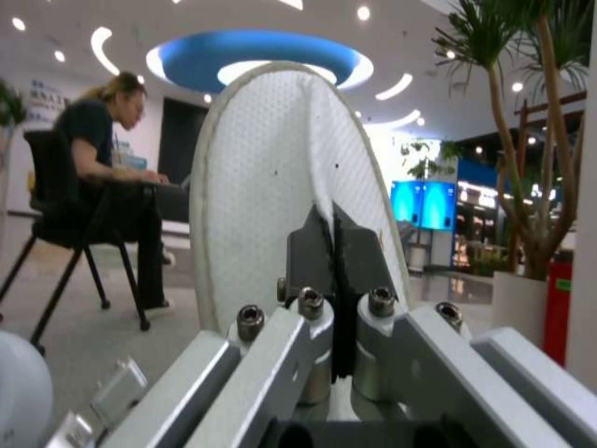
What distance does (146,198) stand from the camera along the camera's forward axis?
5.893 ft

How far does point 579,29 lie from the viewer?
6.017ft

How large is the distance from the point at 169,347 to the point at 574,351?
1.993m

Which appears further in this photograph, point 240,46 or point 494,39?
point 240,46

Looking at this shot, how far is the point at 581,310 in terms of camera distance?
133.9 centimetres

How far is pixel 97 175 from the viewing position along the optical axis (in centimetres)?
149.0

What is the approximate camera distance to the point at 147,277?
2.103 metres

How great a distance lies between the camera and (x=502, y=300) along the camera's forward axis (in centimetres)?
181.6

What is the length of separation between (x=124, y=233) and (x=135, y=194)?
214 mm

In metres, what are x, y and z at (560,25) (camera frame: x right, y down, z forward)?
(1.622, -0.923, 1.877)

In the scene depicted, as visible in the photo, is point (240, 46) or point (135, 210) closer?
point (135, 210)

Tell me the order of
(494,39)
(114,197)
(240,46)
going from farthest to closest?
(240,46) → (494,39) → (114,197)

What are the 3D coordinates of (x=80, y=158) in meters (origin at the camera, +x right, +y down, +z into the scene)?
(-1.073, -0.236, 1.452)

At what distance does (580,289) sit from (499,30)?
4.717 ft

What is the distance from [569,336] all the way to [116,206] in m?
2.295

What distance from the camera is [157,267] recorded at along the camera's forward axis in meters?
2.115

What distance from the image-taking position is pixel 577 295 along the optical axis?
4.444ft

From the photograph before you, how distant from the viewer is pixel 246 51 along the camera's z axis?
521.5 cm

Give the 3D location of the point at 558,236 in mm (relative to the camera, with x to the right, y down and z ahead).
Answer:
(1506, 58, 1753)

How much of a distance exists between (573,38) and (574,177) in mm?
779

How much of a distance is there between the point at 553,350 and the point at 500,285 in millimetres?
365

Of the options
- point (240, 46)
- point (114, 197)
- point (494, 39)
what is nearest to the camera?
point (114, 197)
